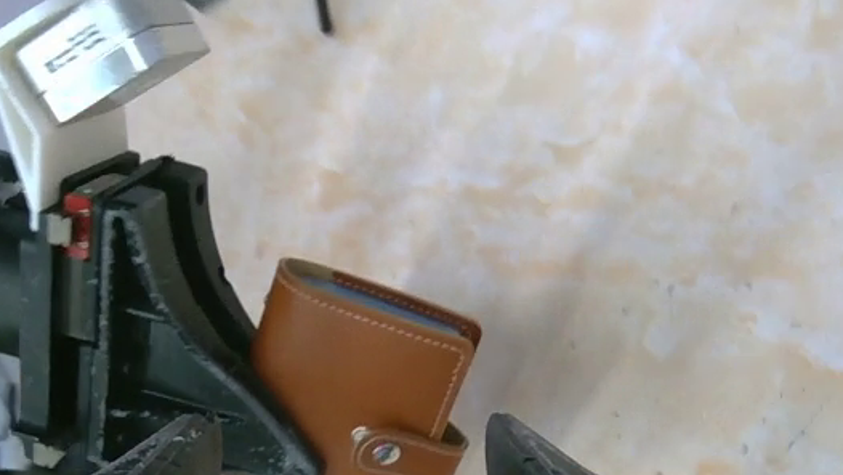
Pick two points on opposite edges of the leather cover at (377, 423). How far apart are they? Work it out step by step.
Physical span ≈ 7.3 cm
Endpoints: (270, 387), (463, 452)
Apparent span = √((463 − 270)² + (452 − 387)²) = 204 px
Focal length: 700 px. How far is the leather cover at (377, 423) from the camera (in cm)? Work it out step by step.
Distance from the camera = focal length × physical span / apparent span = 700 × 7.3 / 204 = 25.0 cm
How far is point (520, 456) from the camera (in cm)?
12.1
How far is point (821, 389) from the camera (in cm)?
23.5
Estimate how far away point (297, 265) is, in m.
0.248
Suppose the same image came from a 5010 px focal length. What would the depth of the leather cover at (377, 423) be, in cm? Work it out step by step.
Distance from the camera = focal length × physical span / apparent span = 5010 × 7.3 / 204 = 179.3 cm
